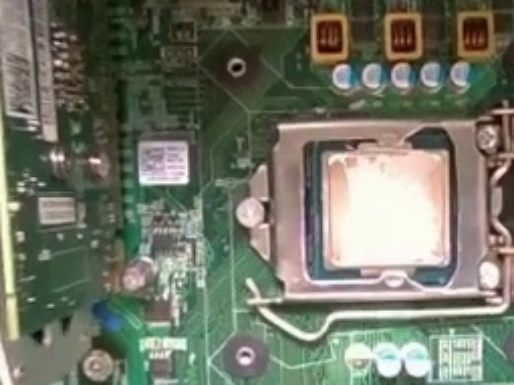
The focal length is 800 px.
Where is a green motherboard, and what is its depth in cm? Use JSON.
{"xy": [299, 89], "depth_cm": 20.5}
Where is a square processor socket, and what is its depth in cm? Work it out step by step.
Location: (383, 196)
Edges: (321, 207), (450, 207)
Apparent size = 450 - 321 = 129 px
Actual size ≈ 3.3 cm
Distance = focal length × actual size / apparent size = 800 × 3.3 / 129 = 20.5 cm
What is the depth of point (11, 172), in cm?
13.8
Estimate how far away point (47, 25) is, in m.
0.157
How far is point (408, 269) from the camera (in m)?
0.205
